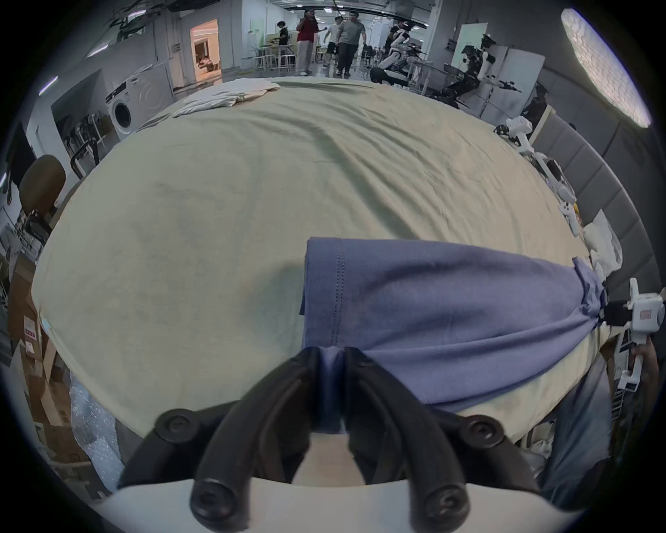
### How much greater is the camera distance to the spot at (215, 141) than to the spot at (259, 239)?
0.073 metres

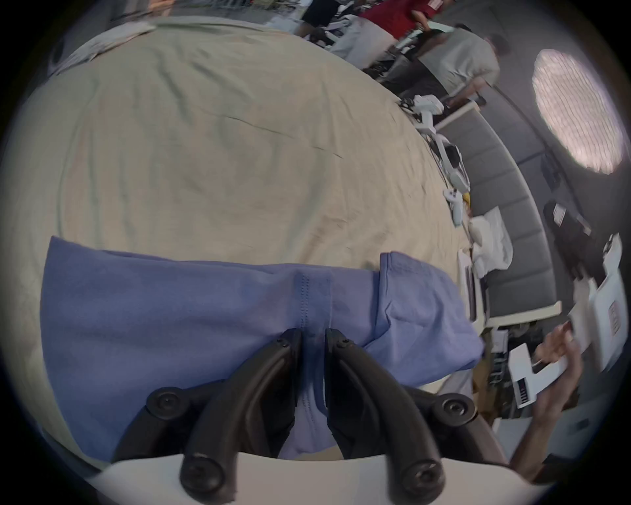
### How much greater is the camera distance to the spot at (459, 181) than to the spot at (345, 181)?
0.337 metres

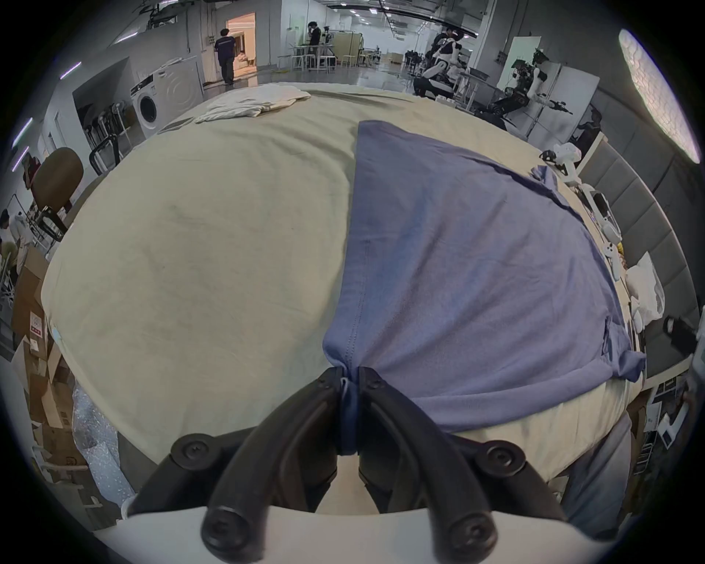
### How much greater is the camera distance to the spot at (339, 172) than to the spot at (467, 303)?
0.064 metres

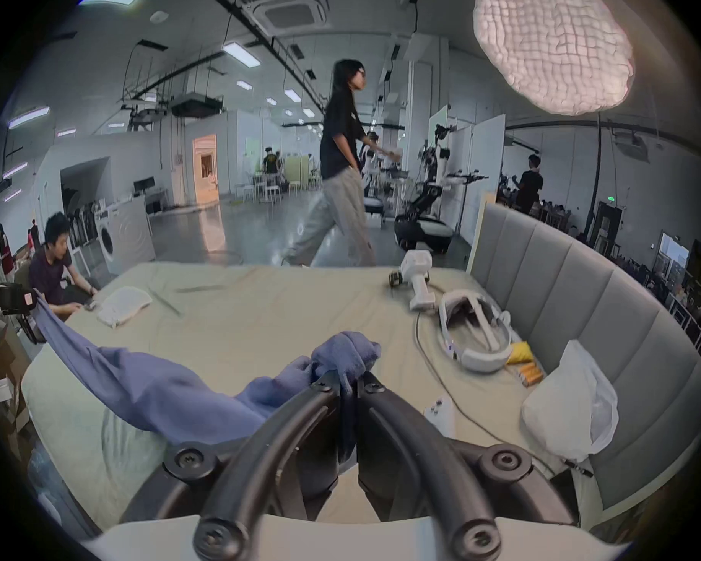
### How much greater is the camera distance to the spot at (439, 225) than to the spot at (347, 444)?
2.286 metres

